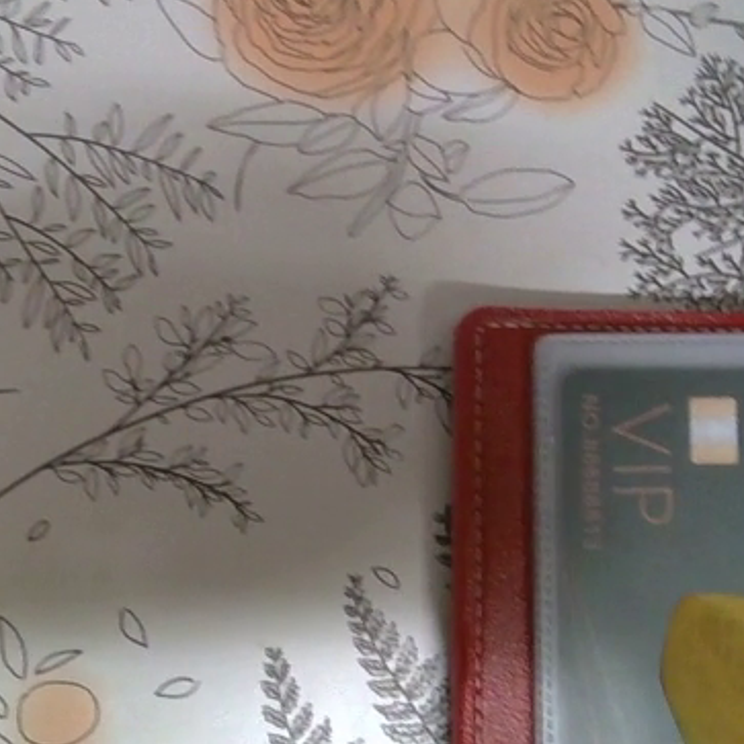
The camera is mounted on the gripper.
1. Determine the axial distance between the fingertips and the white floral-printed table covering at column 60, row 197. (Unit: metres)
Something like 0.061 metres.
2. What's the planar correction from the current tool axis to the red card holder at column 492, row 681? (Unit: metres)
The sideways and vertical offset from the gripper's axis to the red card holder at column 492, row 681 is 0.036 metres to the right and 0.035 metres down.
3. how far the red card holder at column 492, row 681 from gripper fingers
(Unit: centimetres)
5.5 centimetres, roughly.
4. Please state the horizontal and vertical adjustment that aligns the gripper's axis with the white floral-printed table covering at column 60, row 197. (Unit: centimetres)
It's 3.5 centimetres to the left and 3.6 centimetres up in the gripper's frame.
